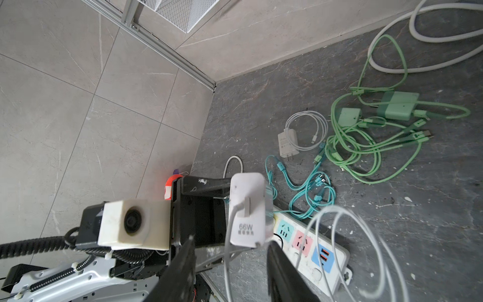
Query: Where's the white adapter at (250, 192) relative to the claw, left or right? Return JSON.
Result: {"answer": "right"}
Query: Relative to the TCP, is the power strip at (289, 229) off to the right? Return JSON.
Result: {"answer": true}
Query: How far forward is the power strip at (289, 229), measured from the fingertips along where the gripper points in metres? Return JSON.
Result: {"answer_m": 0.19}
